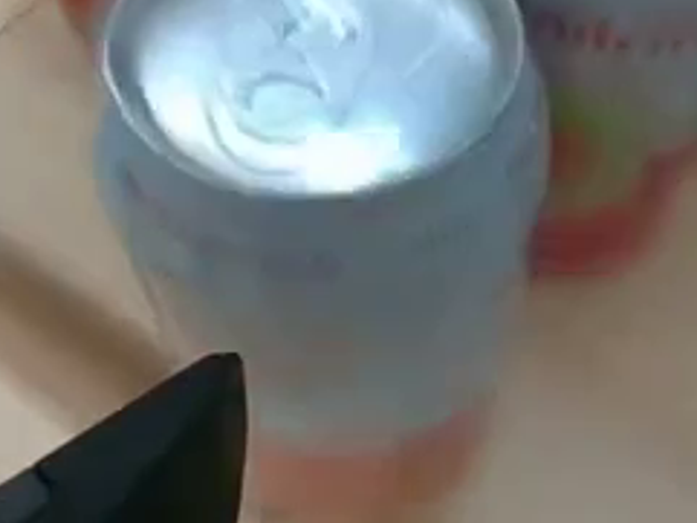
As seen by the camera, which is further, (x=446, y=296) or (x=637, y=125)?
(x=637, y=125)

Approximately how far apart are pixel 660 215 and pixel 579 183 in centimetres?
4.6

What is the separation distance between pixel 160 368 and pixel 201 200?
0.17 meters

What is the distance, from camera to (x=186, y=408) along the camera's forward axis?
0.09 meters

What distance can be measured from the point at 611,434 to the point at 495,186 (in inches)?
4.66

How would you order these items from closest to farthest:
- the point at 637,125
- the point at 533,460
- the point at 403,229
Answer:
the point at 403,229, the point at 637,125, the point at 533,460

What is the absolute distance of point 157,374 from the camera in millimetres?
281

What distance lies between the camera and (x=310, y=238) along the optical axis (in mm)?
116

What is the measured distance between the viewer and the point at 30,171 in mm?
263

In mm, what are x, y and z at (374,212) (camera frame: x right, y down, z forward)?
(3, -6, 114)

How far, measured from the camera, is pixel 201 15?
0.13 m

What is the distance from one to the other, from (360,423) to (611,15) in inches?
3.16

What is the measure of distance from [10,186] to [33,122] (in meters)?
0.02

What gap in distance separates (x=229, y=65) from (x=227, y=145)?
13 millimetres

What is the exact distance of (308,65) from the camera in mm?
122

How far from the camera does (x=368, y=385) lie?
5.72 inches

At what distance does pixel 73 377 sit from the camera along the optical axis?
0.28 metres

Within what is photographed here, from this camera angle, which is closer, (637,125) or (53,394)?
(637,125)

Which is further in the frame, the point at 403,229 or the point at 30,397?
the point at 30,397

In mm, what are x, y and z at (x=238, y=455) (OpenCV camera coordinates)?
(-11, 20, 99)

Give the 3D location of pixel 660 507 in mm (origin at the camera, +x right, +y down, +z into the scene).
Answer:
(72, 57, 210)

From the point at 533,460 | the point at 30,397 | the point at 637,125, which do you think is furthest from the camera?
the point at 30,397

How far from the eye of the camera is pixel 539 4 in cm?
15.5
